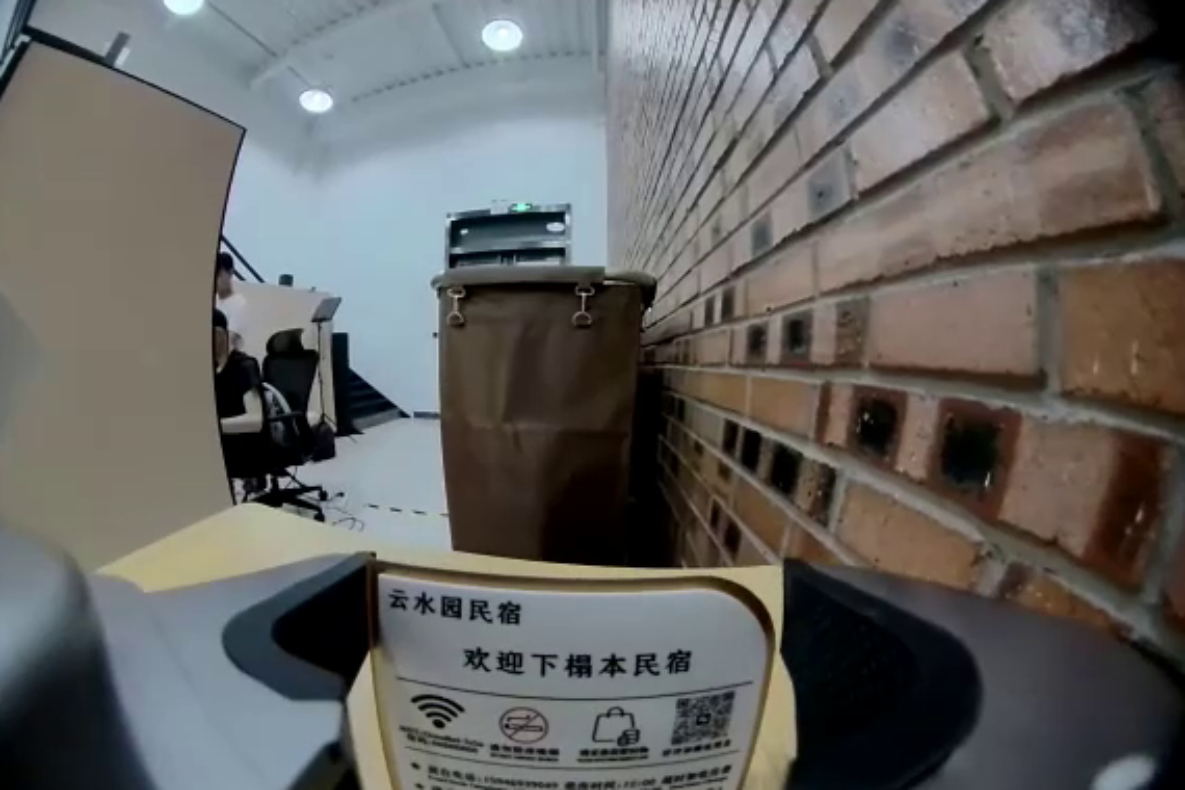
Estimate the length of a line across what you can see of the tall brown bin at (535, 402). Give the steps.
Physical span ~ 33.7 cm
Edge pixels: (440, 400), (630, 420)
Span in pixels = sqrt((630 - 440)**2 + (420 - 400)**2) = 191 px
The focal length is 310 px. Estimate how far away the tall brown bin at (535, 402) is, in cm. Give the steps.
Depth = focal length * physical span / span in pixels = 310 * 33.7 / 191 = 54.7 cm
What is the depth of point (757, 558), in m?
0.28
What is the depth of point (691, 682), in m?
0.06
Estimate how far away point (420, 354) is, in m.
4.25
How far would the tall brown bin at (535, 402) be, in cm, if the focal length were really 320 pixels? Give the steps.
Depth = focal length * physical span / span in pixels = 320 * 33.7 / 191 = 56.5 cm
